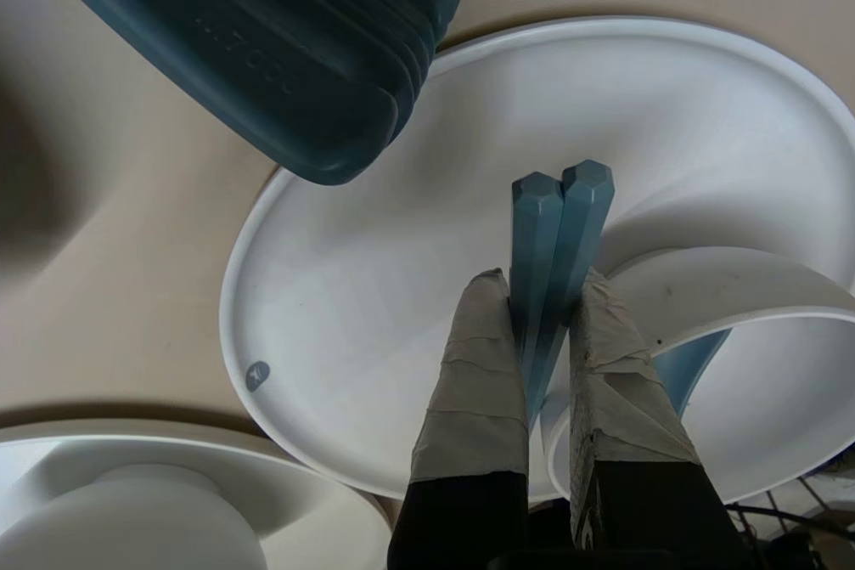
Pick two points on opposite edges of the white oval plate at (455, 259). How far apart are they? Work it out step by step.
Physical span ≈ 20.2 cm
Edges: (225, 363), (831, 92)
Span in pixels = √((831 − 225)² + (363 − 92)²) = 664 px
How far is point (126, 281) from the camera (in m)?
0.174
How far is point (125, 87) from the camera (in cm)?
13.1
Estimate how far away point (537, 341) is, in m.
0.126
